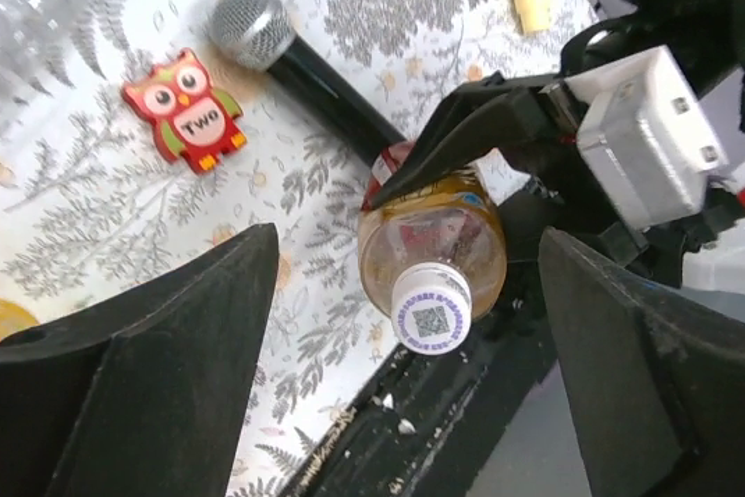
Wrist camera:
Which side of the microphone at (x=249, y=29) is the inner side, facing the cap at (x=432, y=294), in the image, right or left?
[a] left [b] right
b
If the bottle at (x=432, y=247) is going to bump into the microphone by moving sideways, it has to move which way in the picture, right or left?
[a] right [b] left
b
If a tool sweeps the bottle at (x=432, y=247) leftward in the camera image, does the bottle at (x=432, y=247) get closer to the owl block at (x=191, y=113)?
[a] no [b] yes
b
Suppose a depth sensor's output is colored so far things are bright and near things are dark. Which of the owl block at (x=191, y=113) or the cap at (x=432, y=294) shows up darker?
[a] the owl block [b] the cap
b
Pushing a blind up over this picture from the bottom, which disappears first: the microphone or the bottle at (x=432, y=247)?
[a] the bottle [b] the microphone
a
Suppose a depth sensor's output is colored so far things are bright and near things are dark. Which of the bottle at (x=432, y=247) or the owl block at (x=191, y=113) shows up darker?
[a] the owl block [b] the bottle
b
